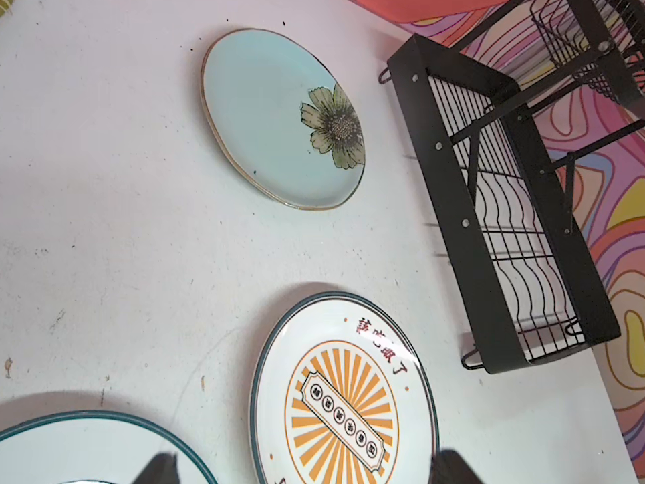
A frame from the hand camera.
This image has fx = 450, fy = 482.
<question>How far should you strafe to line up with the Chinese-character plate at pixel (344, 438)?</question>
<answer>1.3 inches right.</answer>
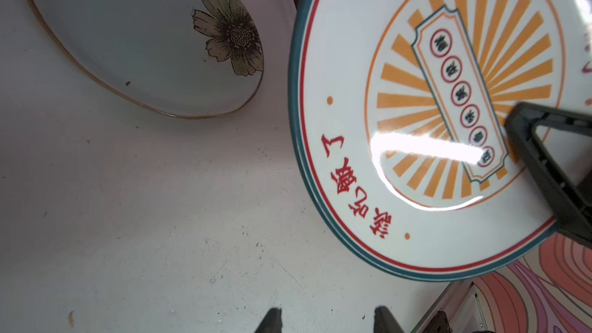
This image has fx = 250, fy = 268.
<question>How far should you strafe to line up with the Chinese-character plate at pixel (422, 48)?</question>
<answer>1.9 inches right.</answer>
